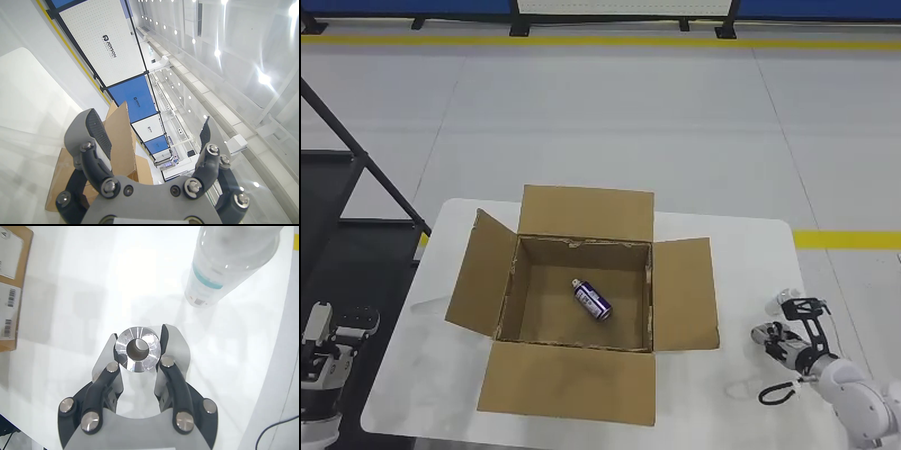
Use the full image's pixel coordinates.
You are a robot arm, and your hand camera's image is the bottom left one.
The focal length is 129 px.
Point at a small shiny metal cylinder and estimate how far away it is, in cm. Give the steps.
Location: (149, 354)
Opposite edges: (138, 326), (138, 372)
Size in pixels = 372 - 326 = 46 px
True size ≈ 3.5 cm
Depth = focal length * true size / size in pixels = 129 * 3.5 / 46 = 9.8 cm
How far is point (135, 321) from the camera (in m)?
0.174
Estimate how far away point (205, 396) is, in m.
0.152
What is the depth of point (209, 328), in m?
0.150
